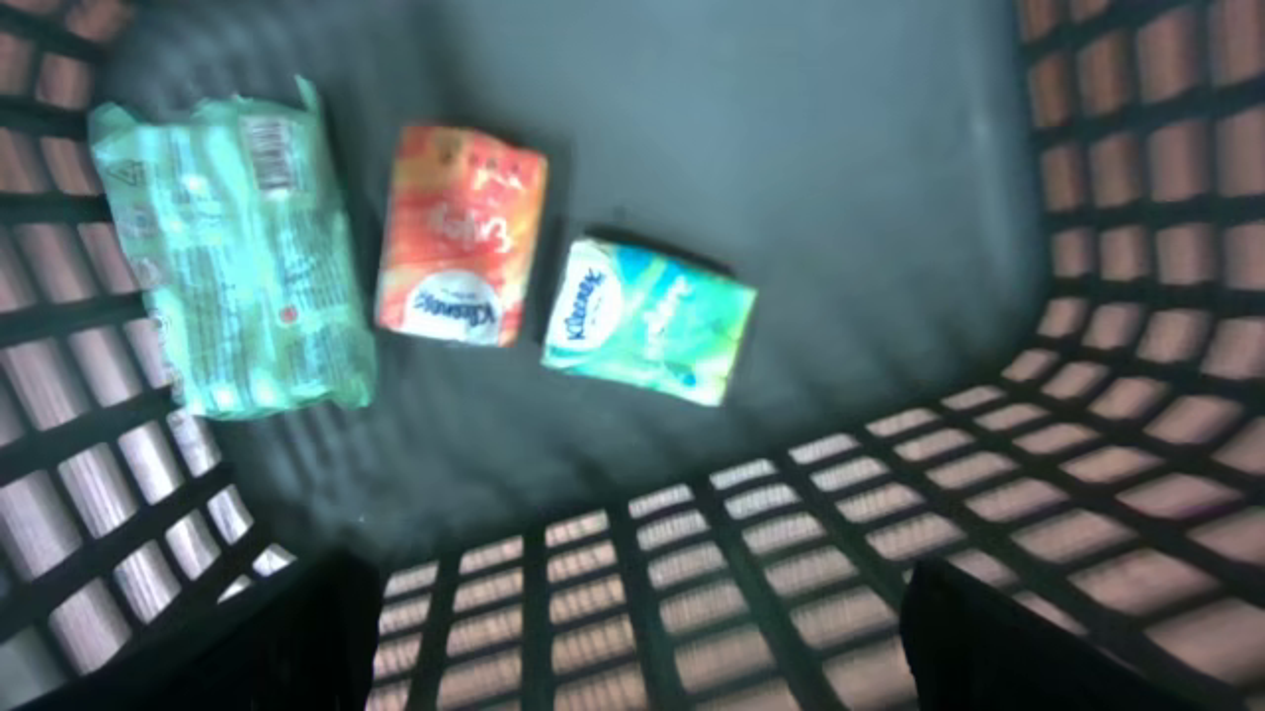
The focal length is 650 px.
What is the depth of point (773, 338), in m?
0.282
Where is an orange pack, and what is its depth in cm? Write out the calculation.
Pixel: (467, 180)
Edge pixels: (445, 337), (476, 132)
Span in pixels = sqrt((476 - 445)^2 + (337 - 132)^2) = 207 px
Real span ≈ 7.7 cm
Depth = focal length * real span / span in pixels = 650 * 7.7 / 207 = 24.2 cm
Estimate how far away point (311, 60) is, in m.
0.241
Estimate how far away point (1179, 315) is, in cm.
22.6
